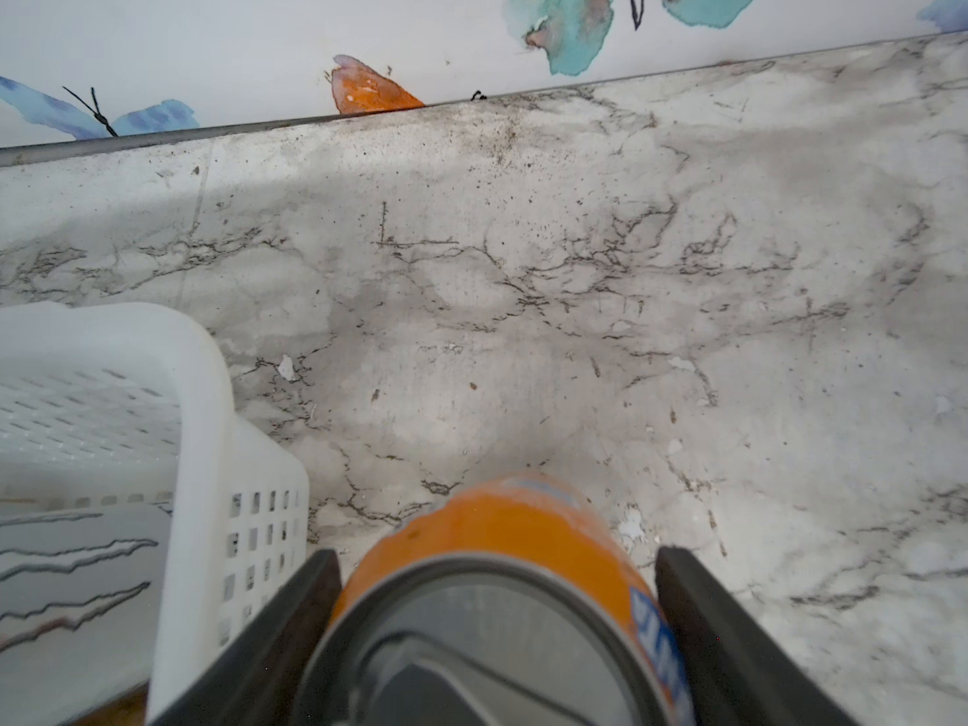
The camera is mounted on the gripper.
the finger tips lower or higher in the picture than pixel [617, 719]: higher
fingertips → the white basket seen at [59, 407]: 17 cm
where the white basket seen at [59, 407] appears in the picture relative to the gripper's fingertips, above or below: above
